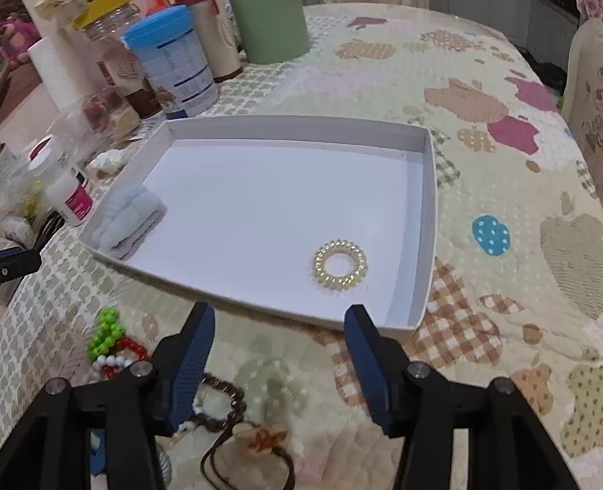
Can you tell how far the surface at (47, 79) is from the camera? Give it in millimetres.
327mm or so.
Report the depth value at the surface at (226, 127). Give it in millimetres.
Its depth is about 350mm.
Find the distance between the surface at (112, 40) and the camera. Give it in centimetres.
Somewhere near 33.8cm.
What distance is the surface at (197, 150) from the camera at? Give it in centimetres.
It's 36.2cm away.
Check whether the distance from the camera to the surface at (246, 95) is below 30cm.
No.
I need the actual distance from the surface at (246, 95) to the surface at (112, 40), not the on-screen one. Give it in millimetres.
Straight line: 256mm.
